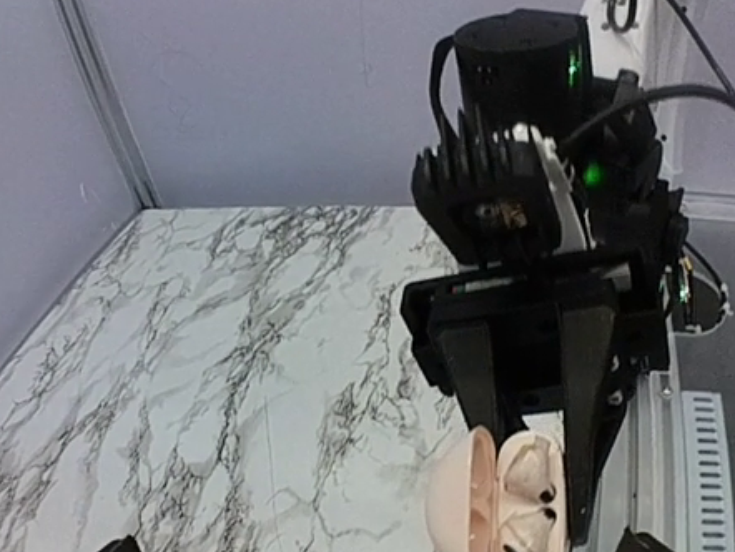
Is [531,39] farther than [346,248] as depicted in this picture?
No

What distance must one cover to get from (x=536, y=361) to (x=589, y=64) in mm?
148

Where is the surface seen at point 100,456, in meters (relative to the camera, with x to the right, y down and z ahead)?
(-0.270, 0.181, 0.504)

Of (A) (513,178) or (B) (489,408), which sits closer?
(A) (513,178)

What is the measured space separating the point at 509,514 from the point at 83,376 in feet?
1.934

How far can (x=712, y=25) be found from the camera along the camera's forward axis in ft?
1.672

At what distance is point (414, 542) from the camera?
0.387 meters

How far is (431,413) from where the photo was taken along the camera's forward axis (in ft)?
1.569

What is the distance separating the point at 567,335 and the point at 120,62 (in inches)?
33.16

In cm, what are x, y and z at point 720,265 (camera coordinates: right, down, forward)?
(39.5, -1.4, 54.3)

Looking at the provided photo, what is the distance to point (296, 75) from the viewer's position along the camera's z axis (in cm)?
73.0

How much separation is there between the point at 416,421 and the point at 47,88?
0.712m

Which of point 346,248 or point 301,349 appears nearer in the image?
point 301,349

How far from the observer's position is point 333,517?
0.416 m

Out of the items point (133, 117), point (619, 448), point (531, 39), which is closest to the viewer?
point (531, 39)

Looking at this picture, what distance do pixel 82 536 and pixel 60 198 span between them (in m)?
0.538

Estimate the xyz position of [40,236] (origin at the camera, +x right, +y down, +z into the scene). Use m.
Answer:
(-0.488, -0.060, 0.742)

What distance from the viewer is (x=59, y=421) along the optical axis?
552 mm

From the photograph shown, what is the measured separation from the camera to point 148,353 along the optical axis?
614 millimetres

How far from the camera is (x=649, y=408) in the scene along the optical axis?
17.08 inches

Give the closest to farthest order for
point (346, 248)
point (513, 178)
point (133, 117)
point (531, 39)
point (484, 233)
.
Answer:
point (513, 178) < point (484, 233) < point (531, 39) < point (346, 248) < point (133, 117)

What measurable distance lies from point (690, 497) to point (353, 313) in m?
0.379

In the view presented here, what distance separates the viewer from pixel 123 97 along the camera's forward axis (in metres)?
0.831
